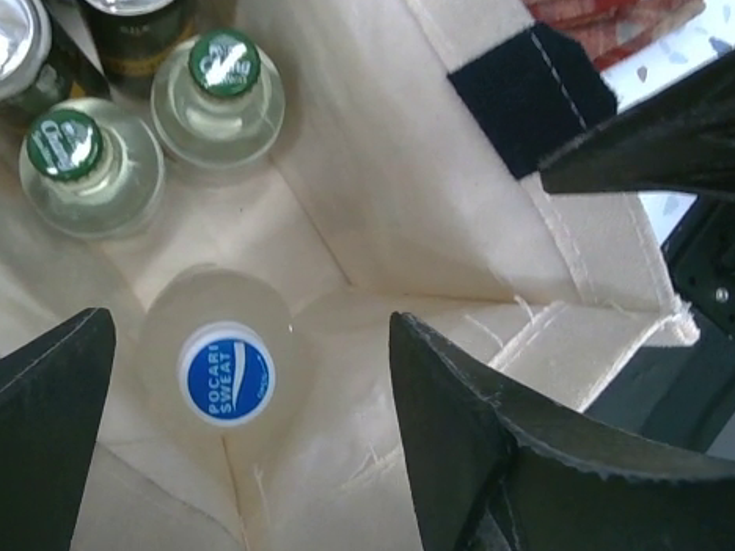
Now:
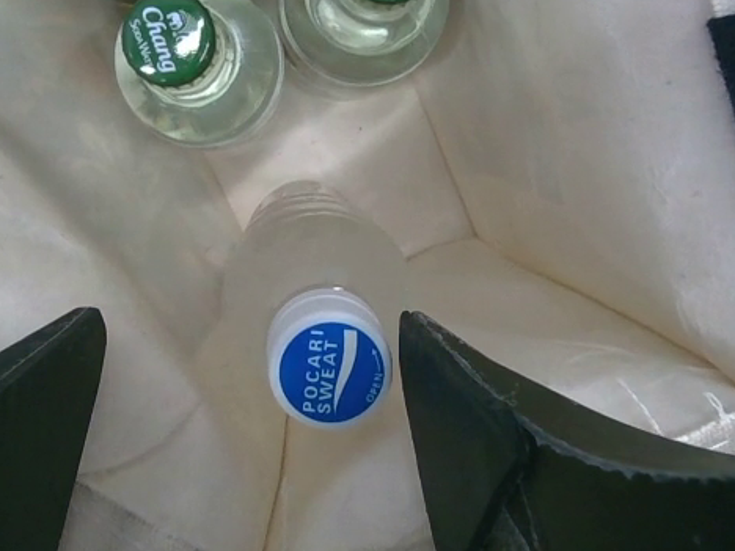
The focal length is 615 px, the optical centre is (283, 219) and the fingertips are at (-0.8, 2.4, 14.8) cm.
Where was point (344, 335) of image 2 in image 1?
[234, 347]
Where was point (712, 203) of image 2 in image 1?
[487, 187]
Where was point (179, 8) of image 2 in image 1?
[71, 120]
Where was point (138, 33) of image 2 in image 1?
[40, 142]
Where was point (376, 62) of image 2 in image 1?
[237, 145]
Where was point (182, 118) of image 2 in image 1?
[85, 211]
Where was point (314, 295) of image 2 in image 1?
[208, 326]
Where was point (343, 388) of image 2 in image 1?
[238, 389]
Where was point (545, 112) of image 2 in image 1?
[373, 159]
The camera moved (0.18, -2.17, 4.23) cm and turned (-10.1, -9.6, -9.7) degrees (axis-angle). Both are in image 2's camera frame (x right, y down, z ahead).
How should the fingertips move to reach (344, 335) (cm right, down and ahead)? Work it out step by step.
Match in image 1: (234, 347)
Lens distortion: small
Without the rotation = (234, 347) rotated by (10.1, 9.6, 9.7) degrees = (326, 236)
Parallax in y = 236 - 335 = -99 px
Pixels from centre = 236 - 219 = 17 px
Depth = (focal length * move down - pixels from centre * move ahead) / parallax = (615 * (-2.17) - 17 * 4.23) / (-99) = (-1334.55 - 71.91) / (-99) = -1406.46 / (-99) = 14.2 cm
Right of the camera = (x - centre x) * depth / focal length = (344 - 283) * 14.2 / 615 = 1.4 cm
Down from the camera = (y - centre y) * depth / focal length = (335 - 219) * 14.2 / 615 = 2.7 cm
From the fingertips = (right, down, depth) - fingertips = (1.4, 2.7, 14.2) - (-0.8, 2.4, 14.8) = (2.2, 0.3, -0.6) cm
Would closing now pinch that exact spot? maybe
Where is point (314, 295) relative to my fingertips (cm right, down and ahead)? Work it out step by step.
Match in image 1: (208, 326)
Lens distortion: small
Without the rotation = (208, 326) rotated by (10.1, 9.6, 9.7) degrees = (304, 211)
Parallax in y = 211 - 295 = -84 px
Pixels from centre = 211 - 219 = -8 px
Depth = (focal length * move down - pixels from centre * move ahead) / parallax = (615 * (-2.17) - (-8) * 4.23) / (-84) = (-1334.55 - (-33.84)) / (-84) = -1300.71 / (-84) = 15.5 cm
Right of the camera = (x - centre x) * depth / focal length = (314 - 283) * 15.5 / 615 = 0.8 cm
Down from the camera = (y - centre y) * depth / focal length = (295 - 219) * 15.5 / 615 = 1.9 cm
From the fingertips = (right, down, depth) - fingertips = (0.8, 1.9, 15.5) - (-0.8, 2.4, 14.8) = (1.6, -0.5, 0.7) cm
Would closing now pinch that exact spot? maybe
